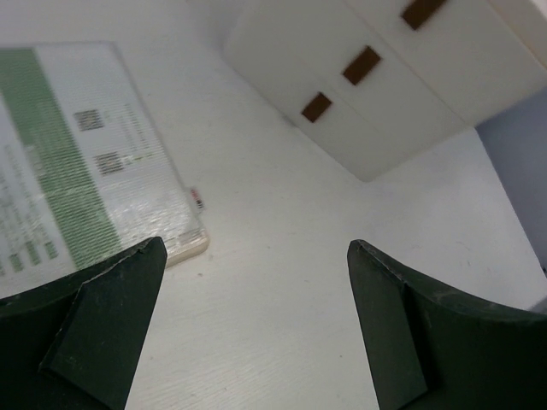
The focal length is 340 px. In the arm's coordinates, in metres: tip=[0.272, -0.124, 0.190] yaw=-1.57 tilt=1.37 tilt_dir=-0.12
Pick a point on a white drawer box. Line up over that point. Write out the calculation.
White drawer box: pixel (464, 51)
Spot straight below the gripper: (161, 306)
Gap right in the picture ≈ 0.187 m
Gap up in the picture ≈ 0.205 m
Picture right, in the arm's axes = (cos(yaw), sin(yaw)) = (cos(-1.57), sin(-1.57)) = (0.001, -1.000)
Picture up, in the arm's axes = (-sin(yaw), cos(yaw)) = (1.000, 0.001)
Move = gap right * picture right + gap up * picture up = 0.187 * (0.001, -1.000) + 0.205 * (1.000, 0.001) = (0.205, -0.187) m
Target = tip + move = (0.272, -0.124) + (0.205, -0.187) = (0.477, -0.311) m
Distance to move = sqrt(0.205^2 + (-0.187)^2) = 0.277 m
Lined up already (within 0.02 m)? 0.277 >= 0.02, so no
